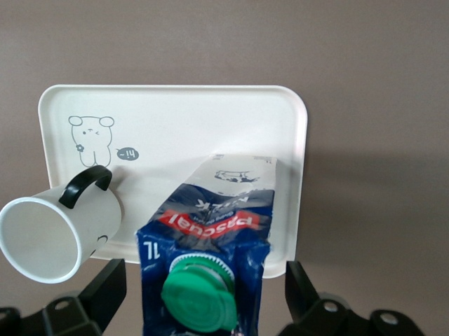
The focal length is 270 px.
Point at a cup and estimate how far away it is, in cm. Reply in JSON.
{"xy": [52, 229], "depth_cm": 32.3}
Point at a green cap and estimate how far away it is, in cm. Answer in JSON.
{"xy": [197, 294], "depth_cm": 11.4}
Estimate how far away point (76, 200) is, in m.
0.27
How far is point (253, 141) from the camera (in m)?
0.29
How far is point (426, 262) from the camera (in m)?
0.30
